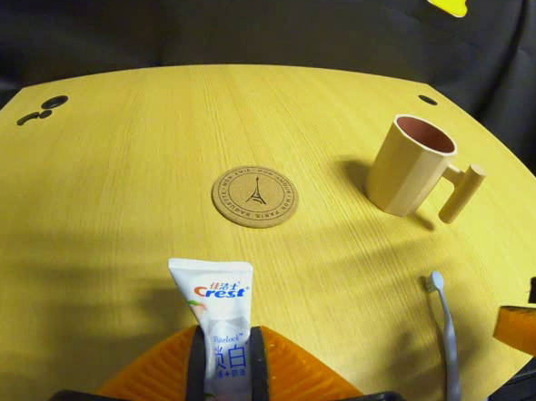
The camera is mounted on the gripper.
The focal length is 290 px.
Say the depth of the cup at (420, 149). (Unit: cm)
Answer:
approx. 23.3 cm
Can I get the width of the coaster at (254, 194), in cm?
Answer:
approx. 9.1 cm
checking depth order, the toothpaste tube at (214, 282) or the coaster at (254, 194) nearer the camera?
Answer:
the toothpaste tube
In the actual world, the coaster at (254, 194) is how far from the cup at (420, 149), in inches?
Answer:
approx. 7.1 in
